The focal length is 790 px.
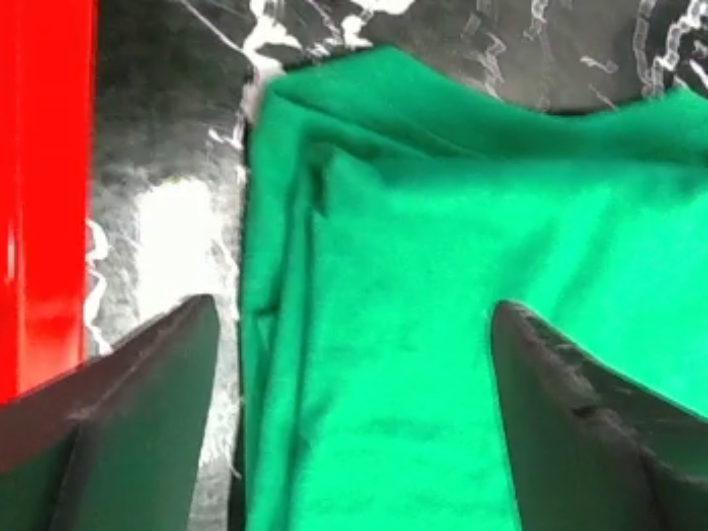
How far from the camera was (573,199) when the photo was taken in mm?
252

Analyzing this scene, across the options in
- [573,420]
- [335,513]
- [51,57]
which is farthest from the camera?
[335,513]

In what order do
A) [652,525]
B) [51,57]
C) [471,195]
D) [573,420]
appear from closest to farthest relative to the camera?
[652,525] < [573,420] < [51,57] < [471,195]

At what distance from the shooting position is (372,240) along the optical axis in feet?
0.79

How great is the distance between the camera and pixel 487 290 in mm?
263

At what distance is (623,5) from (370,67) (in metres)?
0.10

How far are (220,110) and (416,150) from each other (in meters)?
0.06

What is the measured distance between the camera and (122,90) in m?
0.22

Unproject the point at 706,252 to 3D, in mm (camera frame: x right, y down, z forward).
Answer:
(128, -5, 283)

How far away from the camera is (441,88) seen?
0.833ft

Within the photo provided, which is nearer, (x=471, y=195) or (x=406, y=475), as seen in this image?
(x=471, y=195)

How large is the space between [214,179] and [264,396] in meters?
0.07

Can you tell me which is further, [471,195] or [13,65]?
[471,195]

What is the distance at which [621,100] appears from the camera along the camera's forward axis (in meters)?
0.29

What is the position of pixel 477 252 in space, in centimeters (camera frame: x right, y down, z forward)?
(4.0, -0.5, 25.4)

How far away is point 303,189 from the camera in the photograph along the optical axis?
0.24 meters

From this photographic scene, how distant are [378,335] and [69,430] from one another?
0.17 meters

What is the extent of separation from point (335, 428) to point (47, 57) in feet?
0.47

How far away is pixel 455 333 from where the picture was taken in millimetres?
265

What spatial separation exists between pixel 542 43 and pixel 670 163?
0.07 meters

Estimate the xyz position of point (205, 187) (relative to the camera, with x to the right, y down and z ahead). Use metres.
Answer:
(-0.045, -0.024, 0.240)

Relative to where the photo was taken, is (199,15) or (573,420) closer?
(573,420)

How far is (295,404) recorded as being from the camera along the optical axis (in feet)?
0.84
